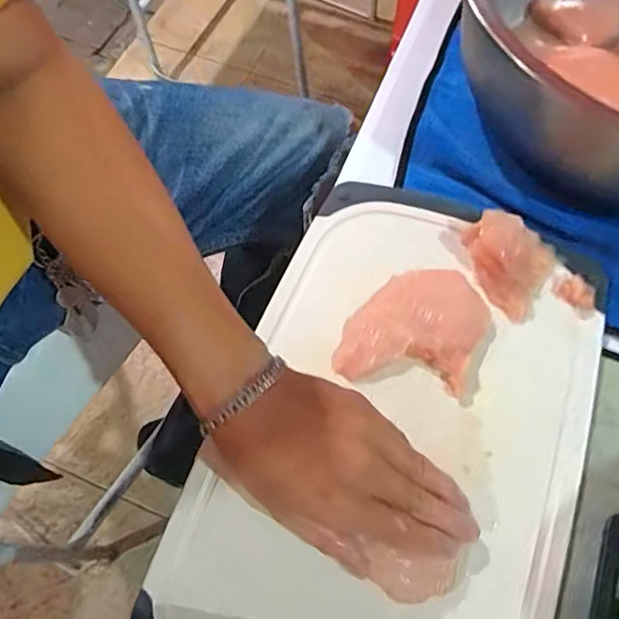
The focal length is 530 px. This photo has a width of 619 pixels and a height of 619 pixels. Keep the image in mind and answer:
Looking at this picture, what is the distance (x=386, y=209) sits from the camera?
426 millimetres

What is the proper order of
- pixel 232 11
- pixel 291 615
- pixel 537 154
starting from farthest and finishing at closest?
pixel 232 11 > pixel 537 154 > pixel 291 615

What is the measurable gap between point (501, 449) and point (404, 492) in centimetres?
9.6

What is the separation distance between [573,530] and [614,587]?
0.118ft

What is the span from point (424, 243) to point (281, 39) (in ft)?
3.464

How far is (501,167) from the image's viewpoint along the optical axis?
1.462 feet

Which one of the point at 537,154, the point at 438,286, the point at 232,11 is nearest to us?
the point at 438,286

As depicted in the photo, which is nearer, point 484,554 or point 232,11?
point 484,554

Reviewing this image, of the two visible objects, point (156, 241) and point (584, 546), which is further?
point (584, 546)

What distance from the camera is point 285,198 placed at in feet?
1.645

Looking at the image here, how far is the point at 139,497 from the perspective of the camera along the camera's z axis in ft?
2.704

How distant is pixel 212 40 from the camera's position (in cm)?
126.6

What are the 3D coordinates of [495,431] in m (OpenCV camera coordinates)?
(0.126, 0.083, 0.358)

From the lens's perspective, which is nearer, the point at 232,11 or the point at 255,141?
the point at 255,141

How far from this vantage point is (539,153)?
44.2 centimetres

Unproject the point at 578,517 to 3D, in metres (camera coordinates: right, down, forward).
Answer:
(0.171, 0.132, 0.334)

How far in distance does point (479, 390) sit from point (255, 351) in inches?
6.58

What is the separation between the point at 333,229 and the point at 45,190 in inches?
8.13

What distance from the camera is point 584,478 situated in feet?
1.137

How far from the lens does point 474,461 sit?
1.146 ft

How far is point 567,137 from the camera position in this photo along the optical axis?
0.432 metres

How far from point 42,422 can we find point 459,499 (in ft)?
1.186

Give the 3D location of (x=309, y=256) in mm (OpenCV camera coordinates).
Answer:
(0, -41, 410)
